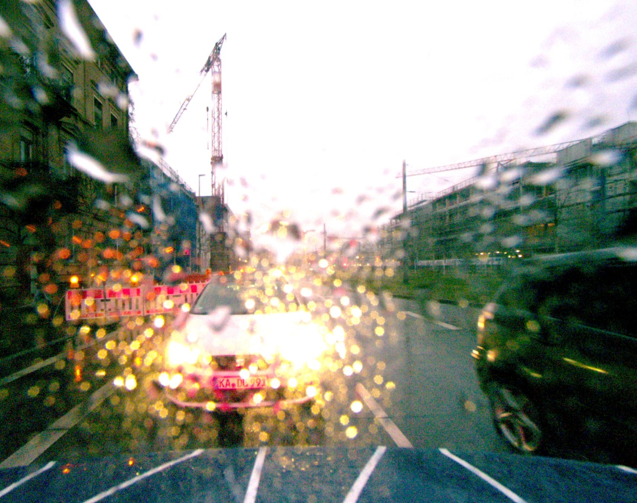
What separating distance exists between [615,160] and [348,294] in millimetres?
53496

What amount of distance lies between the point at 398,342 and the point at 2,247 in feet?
43.6

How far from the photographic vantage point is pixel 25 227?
13007mm

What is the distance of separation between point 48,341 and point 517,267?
67.8 m

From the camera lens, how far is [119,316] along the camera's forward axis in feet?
32.1

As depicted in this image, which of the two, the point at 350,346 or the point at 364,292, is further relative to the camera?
the point at 364,292

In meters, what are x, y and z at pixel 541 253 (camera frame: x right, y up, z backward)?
(32.05, -0.57, -57.95)

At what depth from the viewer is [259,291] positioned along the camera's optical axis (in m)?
5.09

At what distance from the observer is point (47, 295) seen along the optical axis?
11.0 metres

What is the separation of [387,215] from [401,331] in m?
25.8

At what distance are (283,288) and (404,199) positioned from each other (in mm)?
24967

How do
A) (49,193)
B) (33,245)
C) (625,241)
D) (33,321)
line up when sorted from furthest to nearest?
(625,241) → (33,245) → (49,193) → (33,321)

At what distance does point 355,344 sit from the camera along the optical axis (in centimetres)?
724

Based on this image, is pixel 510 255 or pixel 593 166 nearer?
pixel 593 166

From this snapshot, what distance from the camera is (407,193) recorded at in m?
29.1

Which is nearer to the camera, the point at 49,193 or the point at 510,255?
the point at 49,193

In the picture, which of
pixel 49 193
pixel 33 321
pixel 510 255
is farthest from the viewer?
pixel 510 255

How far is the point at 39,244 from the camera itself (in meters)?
13.7

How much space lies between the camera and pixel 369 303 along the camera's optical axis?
1459 cm

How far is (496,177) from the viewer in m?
79.8

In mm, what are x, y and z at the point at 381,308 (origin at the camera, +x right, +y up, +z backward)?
(2095, -2050, -12879)

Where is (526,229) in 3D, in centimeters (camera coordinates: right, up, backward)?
(3666, 363, -7100)

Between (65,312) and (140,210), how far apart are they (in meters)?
14.6
